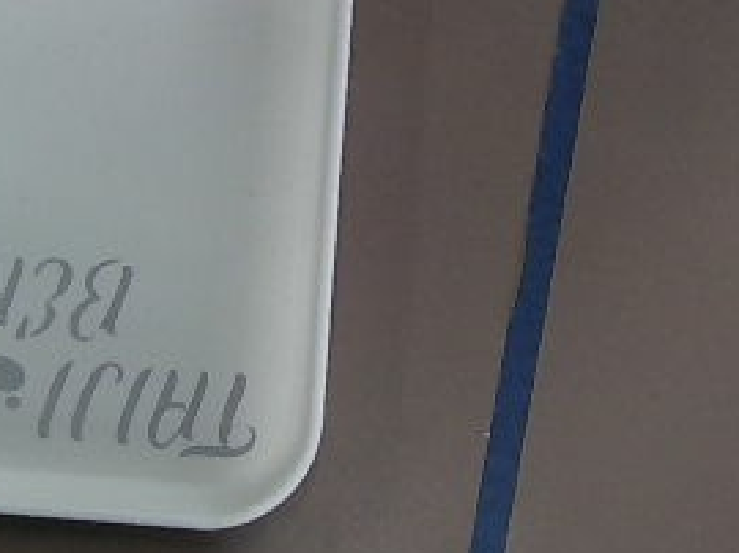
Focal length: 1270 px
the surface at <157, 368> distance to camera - 36.9 centimeters.
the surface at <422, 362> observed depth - 36.8 centimeters.
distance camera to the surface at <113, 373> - 36.9 centimeters.
